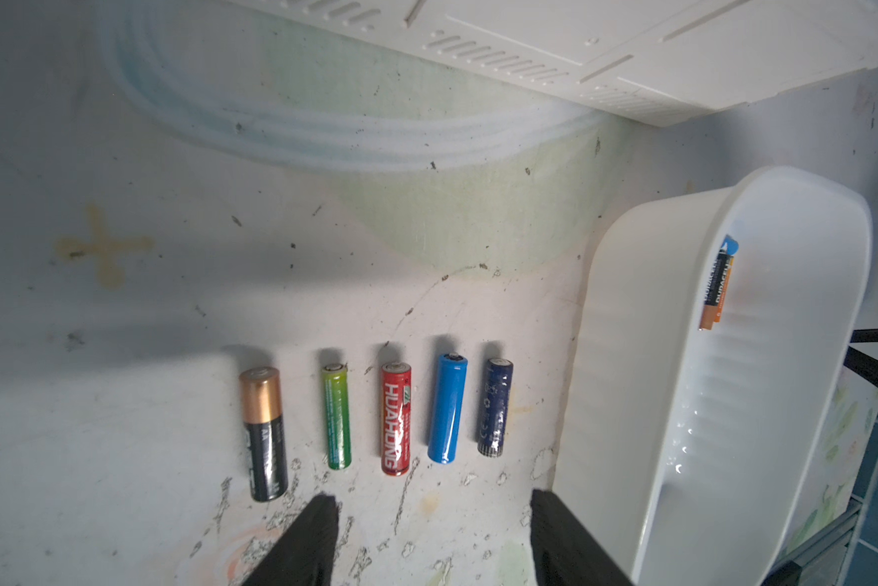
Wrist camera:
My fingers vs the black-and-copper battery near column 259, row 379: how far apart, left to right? 0.064 m left
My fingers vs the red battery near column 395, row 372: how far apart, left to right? 0.017 m left
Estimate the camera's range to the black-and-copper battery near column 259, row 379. 0.123 m
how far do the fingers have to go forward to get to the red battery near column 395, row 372 0.054 m
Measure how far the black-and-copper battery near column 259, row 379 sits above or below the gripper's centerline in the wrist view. 0.009 m up
